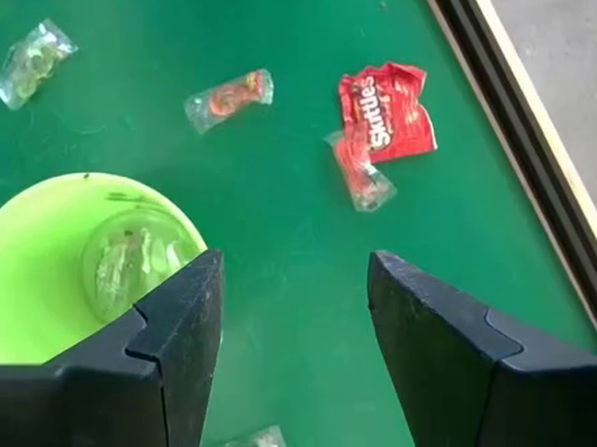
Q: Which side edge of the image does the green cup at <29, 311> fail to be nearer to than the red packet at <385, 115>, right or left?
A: Right
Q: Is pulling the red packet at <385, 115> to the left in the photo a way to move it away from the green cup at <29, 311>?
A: No
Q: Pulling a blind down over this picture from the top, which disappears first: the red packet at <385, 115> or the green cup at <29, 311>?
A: The red packet
